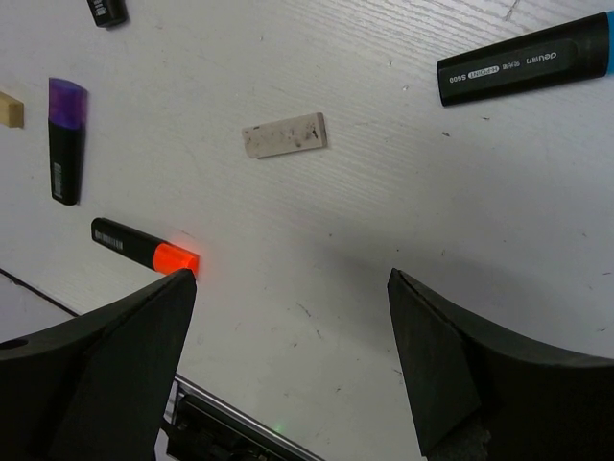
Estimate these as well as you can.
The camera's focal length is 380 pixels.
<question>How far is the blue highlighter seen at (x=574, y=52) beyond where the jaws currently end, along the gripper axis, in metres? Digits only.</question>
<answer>0.094</answer>
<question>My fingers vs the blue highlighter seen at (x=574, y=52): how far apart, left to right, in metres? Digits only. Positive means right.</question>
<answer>0.129</answer>
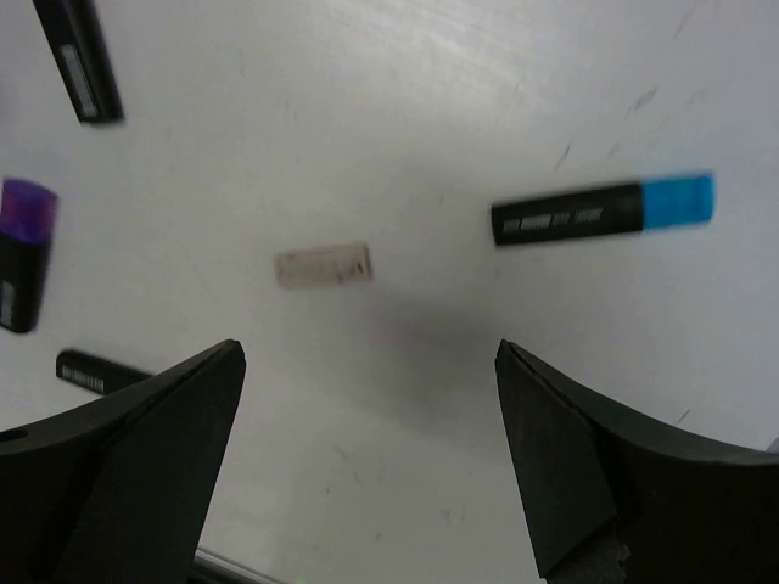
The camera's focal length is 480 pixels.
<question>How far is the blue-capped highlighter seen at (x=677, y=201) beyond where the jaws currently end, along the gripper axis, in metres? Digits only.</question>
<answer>0.101</answer>
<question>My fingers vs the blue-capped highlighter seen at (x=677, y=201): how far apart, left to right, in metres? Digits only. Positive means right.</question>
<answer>0.145</answer>
